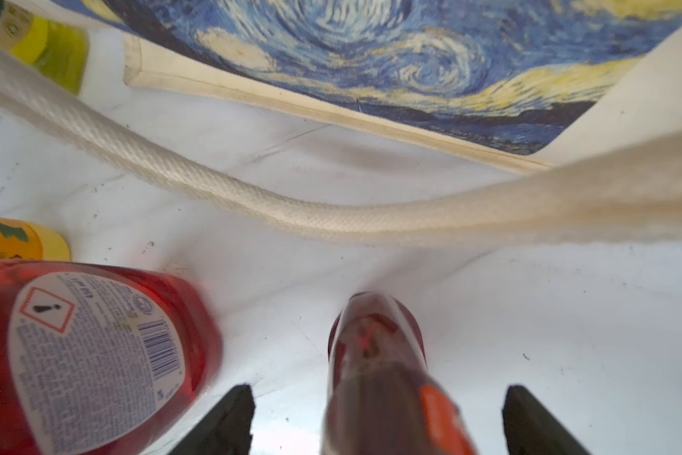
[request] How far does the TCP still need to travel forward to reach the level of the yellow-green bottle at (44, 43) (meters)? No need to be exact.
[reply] 0.20
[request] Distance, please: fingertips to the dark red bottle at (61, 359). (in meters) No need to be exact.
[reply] 0.12
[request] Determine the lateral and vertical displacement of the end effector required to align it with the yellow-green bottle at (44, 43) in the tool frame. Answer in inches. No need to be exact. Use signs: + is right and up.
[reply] [-9, 3]
